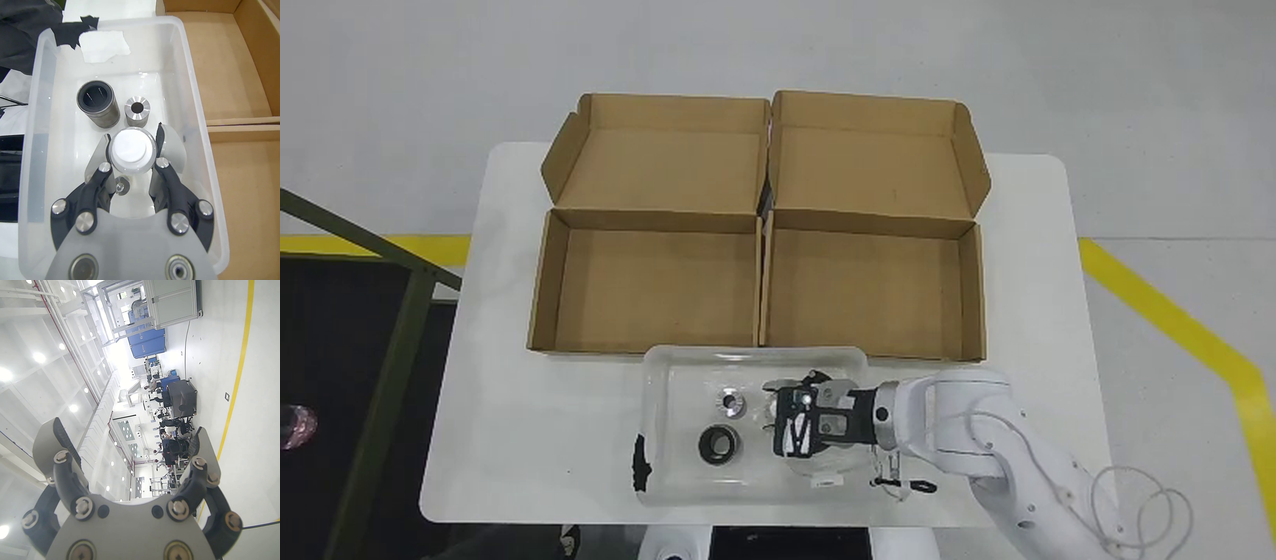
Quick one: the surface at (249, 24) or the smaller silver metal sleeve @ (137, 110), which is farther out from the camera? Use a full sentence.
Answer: Of the smaller silver metal sleeve @ (137, 110) and the surface at (249, 24), the more distant from the viewpoint is the surface at (249, 24).
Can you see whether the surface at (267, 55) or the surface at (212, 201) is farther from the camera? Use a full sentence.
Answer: Between the surface at (267, 55) and the surface at (212, 201), the object deeper in the scene is the surface at (267, 55).
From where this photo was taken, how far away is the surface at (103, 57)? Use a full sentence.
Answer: The range from the camera to the surface at (103, 57) is 20.6 centimetres.
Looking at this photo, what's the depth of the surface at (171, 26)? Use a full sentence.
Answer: The surface at (171, 26) appears at a camera distance of 16.3 centimetres.
